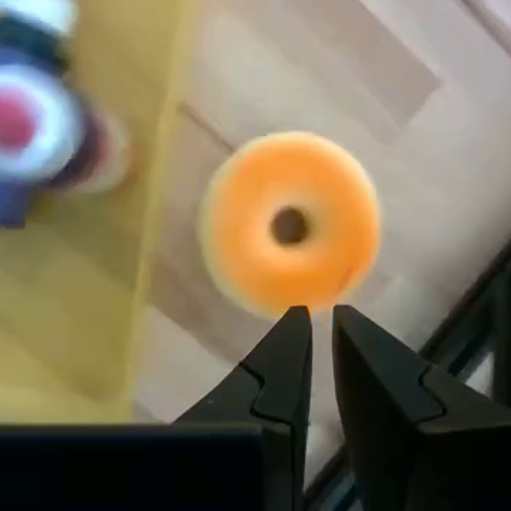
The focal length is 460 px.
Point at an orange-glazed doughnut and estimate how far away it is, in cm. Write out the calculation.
Location: (291, 212)
Edge pixels: (199, 235), (379, 211)
Size in pixels = sqrt((379 - 199)**2 + (235 - 211)**2) = 182 px
Physical size ~ 8.0 cm
Depth = focal length * physical size / size in pixels = 460 * 8.0 / 182 = 20.2 cm
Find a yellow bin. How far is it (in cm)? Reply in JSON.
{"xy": [23, 361], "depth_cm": 21.9}
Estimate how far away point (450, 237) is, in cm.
24.1
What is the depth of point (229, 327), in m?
0.23
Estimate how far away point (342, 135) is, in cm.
22.7
